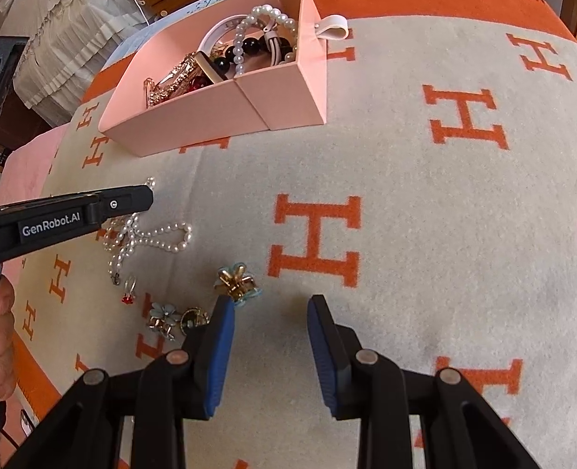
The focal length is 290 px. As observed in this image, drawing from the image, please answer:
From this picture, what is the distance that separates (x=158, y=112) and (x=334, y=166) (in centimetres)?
11.6

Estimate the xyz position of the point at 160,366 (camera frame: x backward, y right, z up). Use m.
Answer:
(-0.068, -0.035, -0.037)

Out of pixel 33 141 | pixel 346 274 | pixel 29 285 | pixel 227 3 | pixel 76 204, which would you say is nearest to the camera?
pixel 76 204

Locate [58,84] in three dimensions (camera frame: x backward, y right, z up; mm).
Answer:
(-1064, -1310, 865)

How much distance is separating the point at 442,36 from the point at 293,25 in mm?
113

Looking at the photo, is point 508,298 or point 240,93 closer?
point 508,298

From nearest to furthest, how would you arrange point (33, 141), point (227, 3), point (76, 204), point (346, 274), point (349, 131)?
point (76, 204) → point (346, 274) → point (349, 131) → point (227, 3) → point (33, 141)

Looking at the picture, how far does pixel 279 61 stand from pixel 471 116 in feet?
0.40

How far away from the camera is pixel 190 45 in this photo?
22.7cm

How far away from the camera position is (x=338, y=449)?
0.10 metres

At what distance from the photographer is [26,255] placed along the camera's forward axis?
0.28 metres

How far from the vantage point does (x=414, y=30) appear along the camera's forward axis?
0.514ft

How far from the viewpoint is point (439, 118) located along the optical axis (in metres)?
0.13

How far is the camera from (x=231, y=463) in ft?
0.39

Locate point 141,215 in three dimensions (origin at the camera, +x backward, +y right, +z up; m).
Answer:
(-0.194, -0.110, 0.014)

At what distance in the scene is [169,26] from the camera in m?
0.20

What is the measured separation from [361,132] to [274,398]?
148 millimetres

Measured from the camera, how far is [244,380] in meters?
0.13

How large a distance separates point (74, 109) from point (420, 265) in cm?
198.5

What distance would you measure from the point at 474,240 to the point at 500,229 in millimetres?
16

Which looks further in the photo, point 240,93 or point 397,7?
point 397,7

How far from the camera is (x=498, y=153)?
0.12 m

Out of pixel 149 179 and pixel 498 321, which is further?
pixel 149 179
